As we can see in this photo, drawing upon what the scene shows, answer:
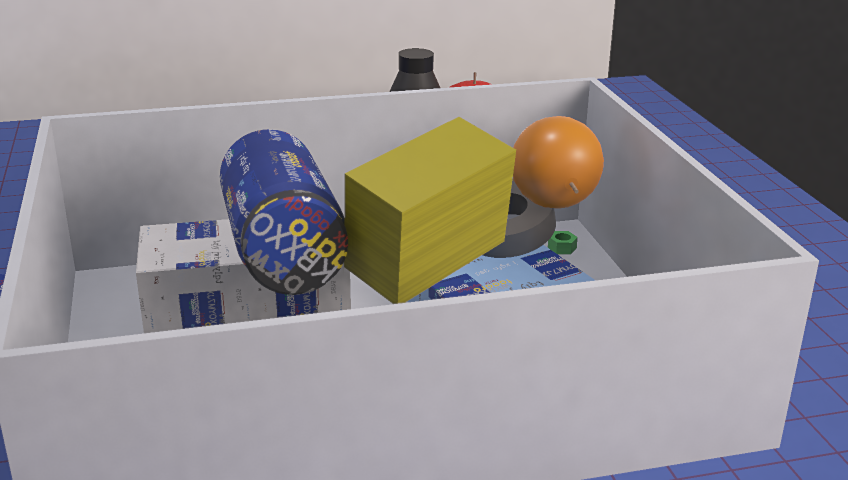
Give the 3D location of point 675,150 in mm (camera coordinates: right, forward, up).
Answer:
(160, 656, 57)

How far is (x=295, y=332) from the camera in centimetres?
47.1

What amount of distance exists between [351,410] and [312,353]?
0.04m

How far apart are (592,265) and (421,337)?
30.4 centimetres

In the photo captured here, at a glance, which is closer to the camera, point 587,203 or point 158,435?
point 158,435

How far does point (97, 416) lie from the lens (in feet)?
1.53

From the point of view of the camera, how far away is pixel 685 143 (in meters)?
0.99

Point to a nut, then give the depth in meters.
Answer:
[563, 242], 0.774 meters

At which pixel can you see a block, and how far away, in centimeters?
[427,208], 52.7 centimeters

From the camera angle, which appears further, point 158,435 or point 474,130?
point 474,130

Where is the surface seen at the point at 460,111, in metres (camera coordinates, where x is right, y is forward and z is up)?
(0.027, 0.765, 0.095)

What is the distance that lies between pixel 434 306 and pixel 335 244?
8.9 cm

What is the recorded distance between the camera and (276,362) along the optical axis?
476 mm

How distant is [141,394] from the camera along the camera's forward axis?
46.6cm

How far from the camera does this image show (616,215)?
757mm

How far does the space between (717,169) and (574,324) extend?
47.9 centimetres

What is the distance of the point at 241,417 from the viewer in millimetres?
485

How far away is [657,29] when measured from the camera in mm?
4049

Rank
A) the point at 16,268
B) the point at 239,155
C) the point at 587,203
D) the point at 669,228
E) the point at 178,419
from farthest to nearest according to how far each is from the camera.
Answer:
the point at 587,203
the point at 669,228
the point at 239,155
the point at 16,268
the point at 178,419
